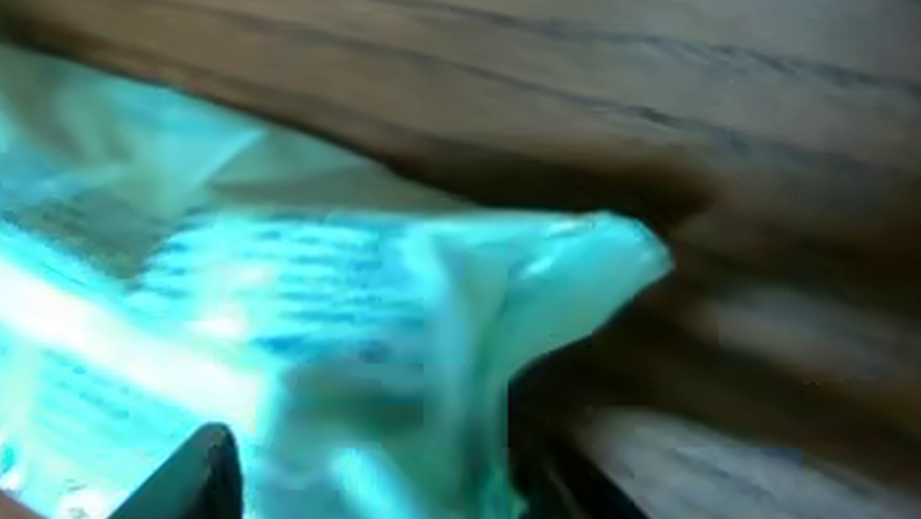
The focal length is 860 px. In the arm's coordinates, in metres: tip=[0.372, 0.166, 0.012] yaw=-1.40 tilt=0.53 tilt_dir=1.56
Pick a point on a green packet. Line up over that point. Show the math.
Green packet: pixel (161, 267)
Where the gripper would land: (398, 442)
Gap right in the picture ≈ -0.034 m
Gap up in the picture ≈ 0.016 m
Picture right, in the arm's axes = (cos(yaw), sin(yaw)) = (cos(-1.40), sin(-1.40)) = (0.170, -0.985)
Picture up, in the arm's axes = (-sin(yaw), cos(yaw)) = (0.985, 0.170)
Move = gap right · picture right + gap up · picture up = -0.034 · (0.170, -0.985) + 0.016 · (0.985, 0.170) = (0.010, 0.036) m
Goal = tip + move = (0.372, 0.166) + (0.010, 0.036) = (0.382, 0.202) m
Length of the move = √(0.010² + 0.036²) = 0.037 m
Lined up before moving (within 0.02 m)? 0.037 ≥ 0.02, so no
